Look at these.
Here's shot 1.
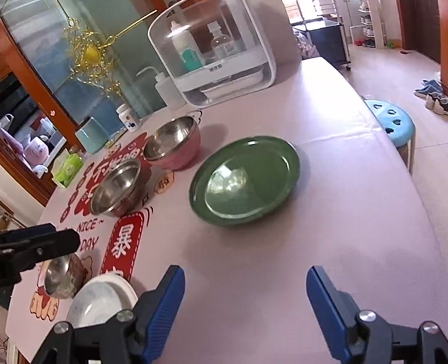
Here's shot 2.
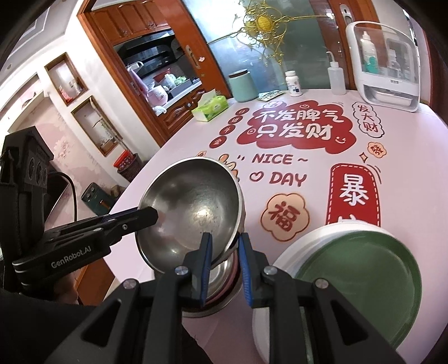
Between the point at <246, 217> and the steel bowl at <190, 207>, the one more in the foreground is the steel bowl at <190, 207>.
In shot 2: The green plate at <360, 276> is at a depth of 0.133 meters.
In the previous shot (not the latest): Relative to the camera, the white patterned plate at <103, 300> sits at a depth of 0.310 meters.
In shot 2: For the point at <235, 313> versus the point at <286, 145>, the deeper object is the point at <286, 145>.
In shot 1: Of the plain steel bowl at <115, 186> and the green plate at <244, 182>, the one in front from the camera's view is the green plate.
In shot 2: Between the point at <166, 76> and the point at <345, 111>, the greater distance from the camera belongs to the point at <166, 76>.
